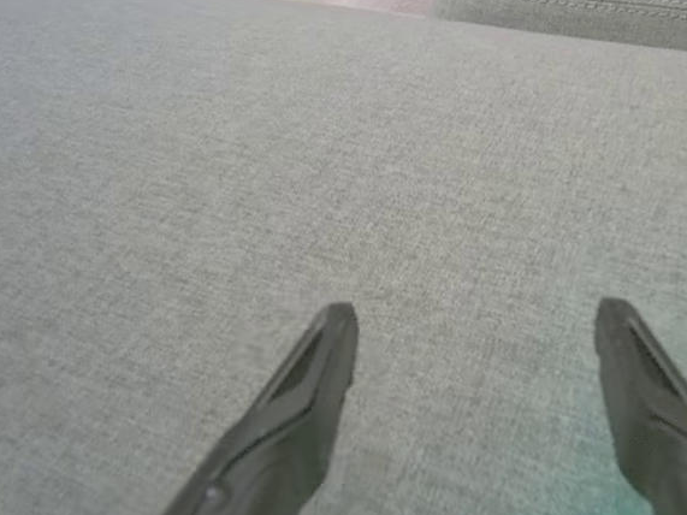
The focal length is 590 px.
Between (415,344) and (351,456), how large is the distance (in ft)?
0.09

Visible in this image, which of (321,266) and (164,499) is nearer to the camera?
(164,499)

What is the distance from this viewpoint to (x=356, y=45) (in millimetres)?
250

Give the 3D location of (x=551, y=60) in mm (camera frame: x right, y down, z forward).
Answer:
(80, -77, 221)

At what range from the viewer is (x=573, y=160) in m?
0.17

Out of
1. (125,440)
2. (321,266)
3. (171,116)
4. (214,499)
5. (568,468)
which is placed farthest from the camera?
(171,116)

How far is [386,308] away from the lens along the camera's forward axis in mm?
135

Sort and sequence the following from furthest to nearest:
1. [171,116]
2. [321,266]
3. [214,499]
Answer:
[171,116] > [321,266] > [214,499]

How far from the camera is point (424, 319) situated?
131mm

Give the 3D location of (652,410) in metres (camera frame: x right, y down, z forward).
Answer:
(0.042, 0.021, 0.074)

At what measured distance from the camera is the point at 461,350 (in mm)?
123

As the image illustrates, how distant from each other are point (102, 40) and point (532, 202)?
0.702 ft

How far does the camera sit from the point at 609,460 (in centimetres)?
10.0

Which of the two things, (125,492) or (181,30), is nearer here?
(125,492)

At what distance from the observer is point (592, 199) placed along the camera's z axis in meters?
0.15

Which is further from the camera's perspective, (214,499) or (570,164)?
(570,164)

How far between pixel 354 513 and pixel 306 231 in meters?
0.08

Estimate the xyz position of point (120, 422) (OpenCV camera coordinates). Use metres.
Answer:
(-0.044, 0.033, 0.128)

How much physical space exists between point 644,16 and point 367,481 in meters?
0.36

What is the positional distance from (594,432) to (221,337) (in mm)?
82

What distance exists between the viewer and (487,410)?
112 millimetres

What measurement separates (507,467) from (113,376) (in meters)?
0.09

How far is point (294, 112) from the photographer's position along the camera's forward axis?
0.21 m
